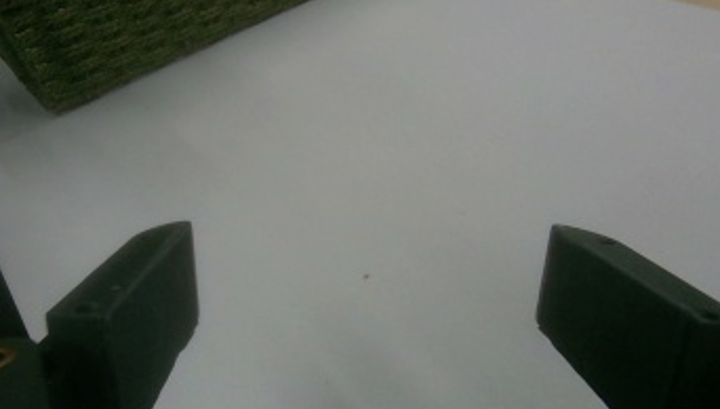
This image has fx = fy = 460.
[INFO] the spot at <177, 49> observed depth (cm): 36.4
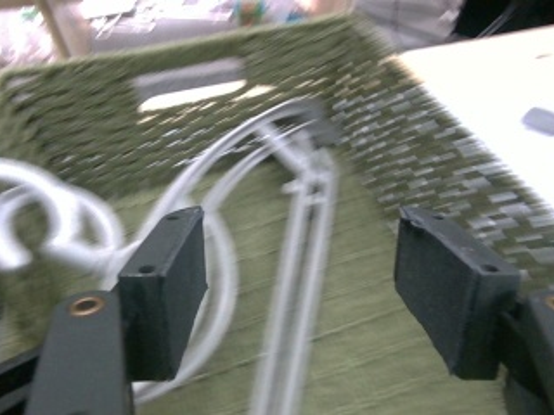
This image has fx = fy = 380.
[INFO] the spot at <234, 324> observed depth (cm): 25.3
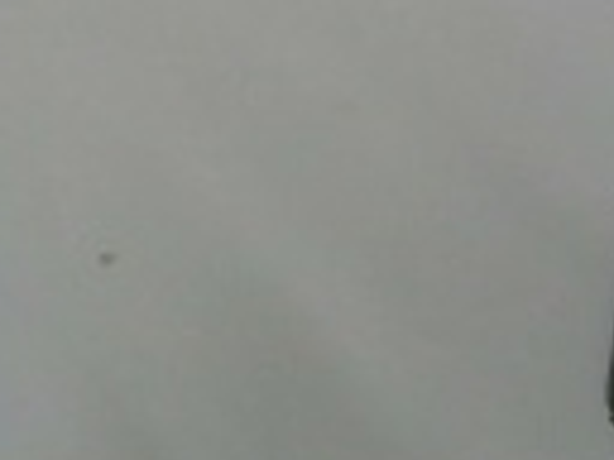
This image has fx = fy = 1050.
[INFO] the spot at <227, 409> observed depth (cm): 19.1
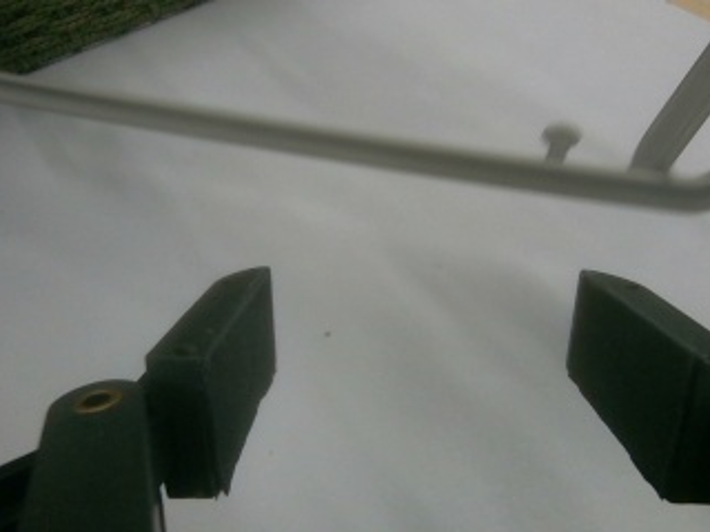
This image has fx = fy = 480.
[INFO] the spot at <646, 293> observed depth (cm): 8.4
